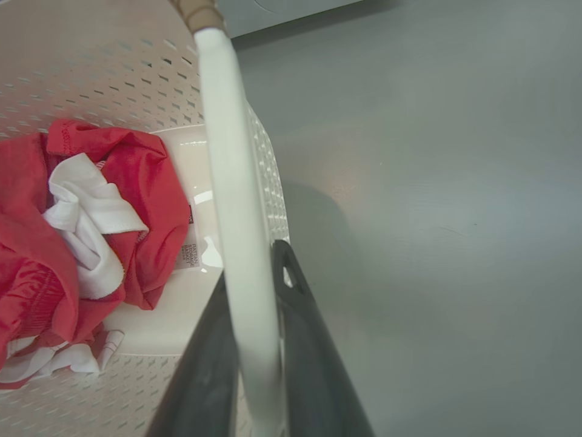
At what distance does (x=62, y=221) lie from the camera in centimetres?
17.5

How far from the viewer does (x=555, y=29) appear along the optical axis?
11.22 inches

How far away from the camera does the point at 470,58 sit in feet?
0.989

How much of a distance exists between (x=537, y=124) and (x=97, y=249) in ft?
1.205

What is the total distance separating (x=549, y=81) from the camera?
0.282m

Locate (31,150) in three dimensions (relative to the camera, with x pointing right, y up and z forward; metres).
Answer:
(-0.182, 0.048, 0.200)

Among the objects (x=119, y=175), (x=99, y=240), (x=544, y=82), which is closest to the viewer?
(x=99, y=240)

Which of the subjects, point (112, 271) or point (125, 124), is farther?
point (125, 124)

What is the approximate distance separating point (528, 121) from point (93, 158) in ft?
1.195

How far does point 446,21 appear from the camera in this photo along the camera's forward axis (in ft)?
1.012

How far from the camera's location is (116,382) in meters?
0.211

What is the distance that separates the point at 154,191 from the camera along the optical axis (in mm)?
223

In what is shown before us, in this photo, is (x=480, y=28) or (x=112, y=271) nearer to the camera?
(x=112, y=271)

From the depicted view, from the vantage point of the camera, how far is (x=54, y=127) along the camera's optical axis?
8.11 inches

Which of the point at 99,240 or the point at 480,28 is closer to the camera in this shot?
the point at 99,240

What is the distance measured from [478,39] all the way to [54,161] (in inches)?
15.13

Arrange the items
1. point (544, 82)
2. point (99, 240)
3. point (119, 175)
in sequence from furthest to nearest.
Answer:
point (544, 82) > point (119, 175) > point (99, 240)

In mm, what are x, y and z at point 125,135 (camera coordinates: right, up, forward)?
(-122, 61, 218)

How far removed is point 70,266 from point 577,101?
0.422 meters

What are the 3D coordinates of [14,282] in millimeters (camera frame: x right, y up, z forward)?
(-162, -37, 160)

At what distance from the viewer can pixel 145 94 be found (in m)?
0.198

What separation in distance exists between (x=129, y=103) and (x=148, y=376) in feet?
0.662

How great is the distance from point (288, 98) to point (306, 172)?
69 mm
